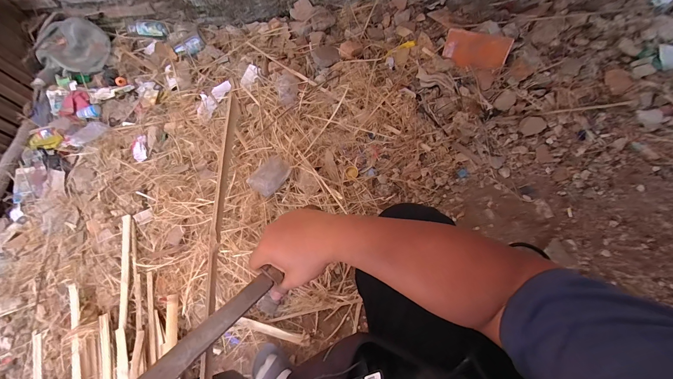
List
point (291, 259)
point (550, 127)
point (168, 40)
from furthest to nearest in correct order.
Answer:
point (168, 40) → point (550, 127) → point (291, 259)

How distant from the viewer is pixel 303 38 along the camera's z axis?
43.30 inches

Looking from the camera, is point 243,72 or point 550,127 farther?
point 243,72

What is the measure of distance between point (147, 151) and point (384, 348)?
3.251 feet

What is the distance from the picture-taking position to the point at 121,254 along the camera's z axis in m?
0.85

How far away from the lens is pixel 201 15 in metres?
1.14

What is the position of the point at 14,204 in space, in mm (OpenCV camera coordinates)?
(-1092, 51, 973)

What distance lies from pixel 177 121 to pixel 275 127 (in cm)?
36.2

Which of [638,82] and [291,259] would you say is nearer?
[291,259]

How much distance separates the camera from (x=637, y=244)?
78.8 cm

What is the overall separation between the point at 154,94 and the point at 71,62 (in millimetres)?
360

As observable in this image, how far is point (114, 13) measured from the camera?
115.8 cm

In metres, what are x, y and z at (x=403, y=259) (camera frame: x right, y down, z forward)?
(0.075, 0.078, 0.323)

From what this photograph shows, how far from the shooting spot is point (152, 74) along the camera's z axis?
1097 mm

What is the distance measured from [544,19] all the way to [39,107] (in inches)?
73.20

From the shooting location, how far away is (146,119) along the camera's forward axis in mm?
1037

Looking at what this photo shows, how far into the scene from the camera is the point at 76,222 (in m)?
0.91

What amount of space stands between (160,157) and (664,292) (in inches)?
58.88

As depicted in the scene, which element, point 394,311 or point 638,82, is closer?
point 394,311

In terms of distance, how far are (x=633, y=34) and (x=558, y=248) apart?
0.88m

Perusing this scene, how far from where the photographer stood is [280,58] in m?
1.06

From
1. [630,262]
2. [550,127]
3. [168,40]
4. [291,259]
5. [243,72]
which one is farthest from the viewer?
[168,40]

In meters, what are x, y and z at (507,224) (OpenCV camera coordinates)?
(0.489, 0.101, 0.818)
